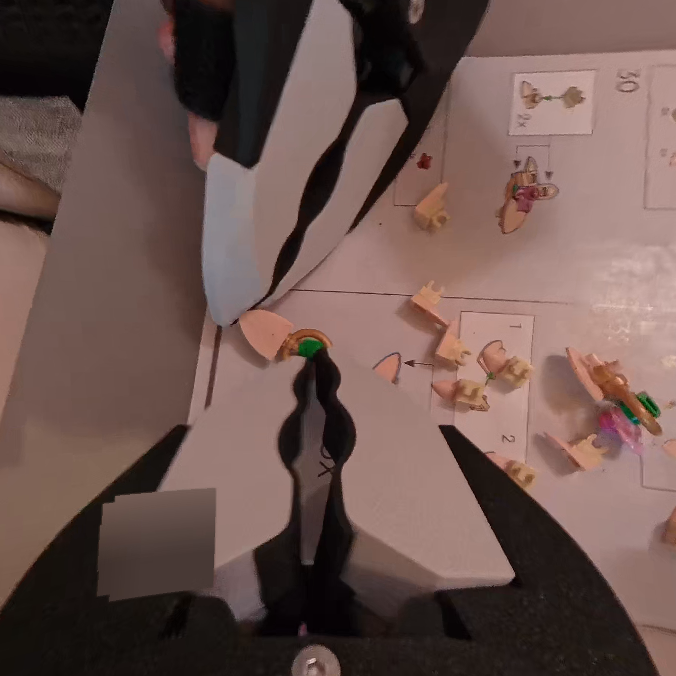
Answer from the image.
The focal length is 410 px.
the instruction sheet seen at (621, 272) distance from viewpoint (millimeters)	149
the flower build seen at (621, 404) depth value (millimeters)	130
point (617, 456) depth (from camera) (millimeters)	133
real distance point (572, 514) to the instruction sheet seen at (621, 272) (millimeters)	84
